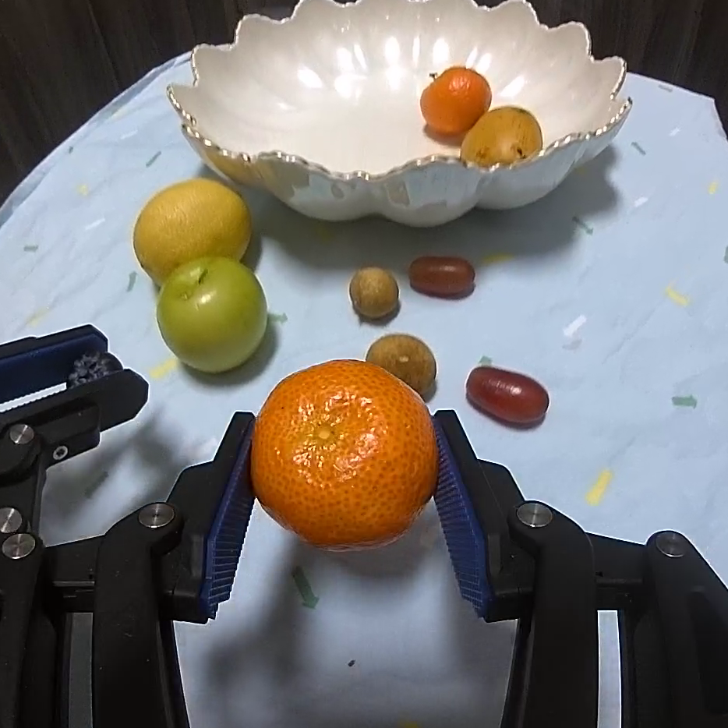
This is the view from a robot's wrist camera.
Direction in the image for moving the mandarin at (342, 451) to the scalloped white bowl at (303, 111)? Answer up or down.
up
Relative to where the mandarin is, is the scalloped white bowl at (303, 111) closer to the lens or farther from it?
farther
So the gripper opens to 1.9 centimetres. Is the mandarin too wide for it?
yes
